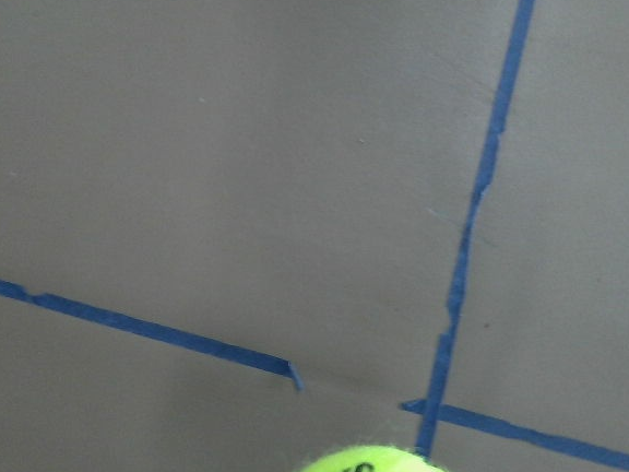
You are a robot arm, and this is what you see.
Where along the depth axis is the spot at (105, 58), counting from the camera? 35.3 centimeters
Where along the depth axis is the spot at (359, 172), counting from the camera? 32.6 centimeters
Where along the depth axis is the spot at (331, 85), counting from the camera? 33.5 centimeters
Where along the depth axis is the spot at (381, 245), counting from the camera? 31.9 centimeters
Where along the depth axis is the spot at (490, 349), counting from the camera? 30.4 centimeters
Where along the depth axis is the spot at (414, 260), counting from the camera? 31.5 centimeters
